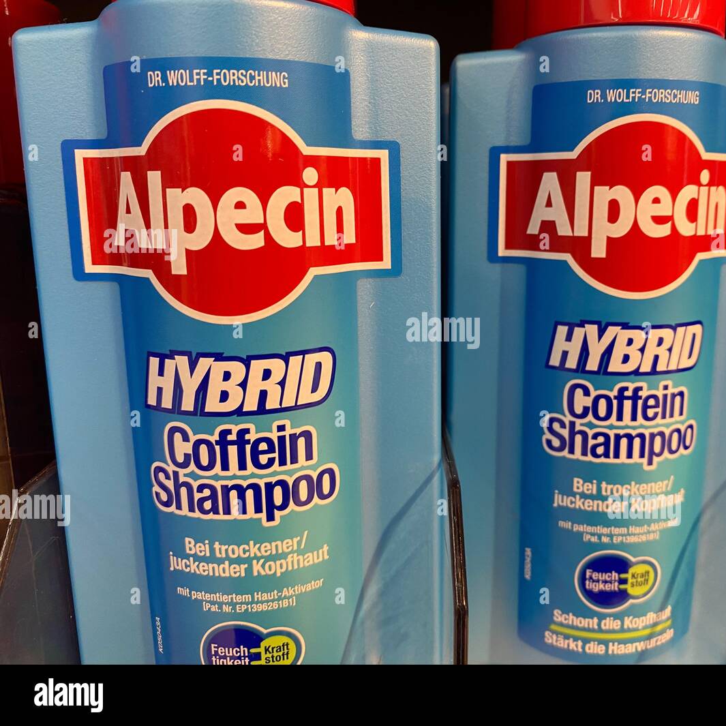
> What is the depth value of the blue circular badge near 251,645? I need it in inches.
8.0in.
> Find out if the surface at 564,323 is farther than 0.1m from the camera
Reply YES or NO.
YES.
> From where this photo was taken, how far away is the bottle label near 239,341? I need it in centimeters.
18.9cm.
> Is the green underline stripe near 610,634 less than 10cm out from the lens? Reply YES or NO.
NO.
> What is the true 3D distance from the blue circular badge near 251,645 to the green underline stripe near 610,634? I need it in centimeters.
8.4cm.
